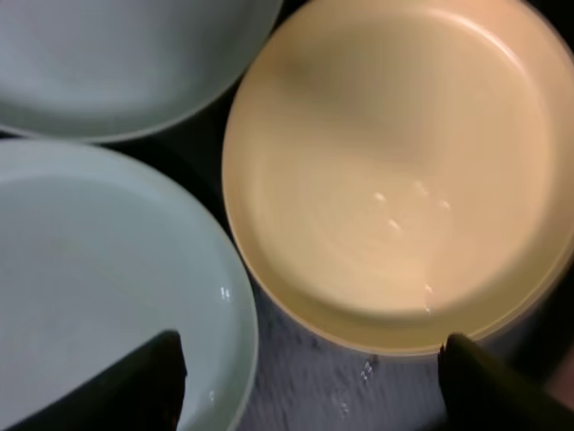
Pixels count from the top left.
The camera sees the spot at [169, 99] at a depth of 7.3 inches.
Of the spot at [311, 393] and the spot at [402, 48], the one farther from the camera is the spot at [311, 393].
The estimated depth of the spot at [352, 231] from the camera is 8.1 inches.
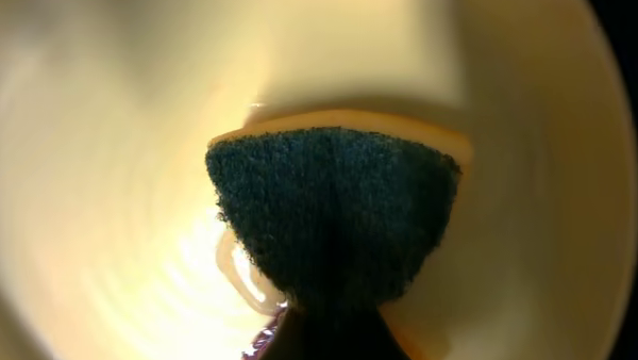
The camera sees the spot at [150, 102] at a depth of 3.7 inches.
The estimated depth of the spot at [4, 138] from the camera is 3.6 inches.
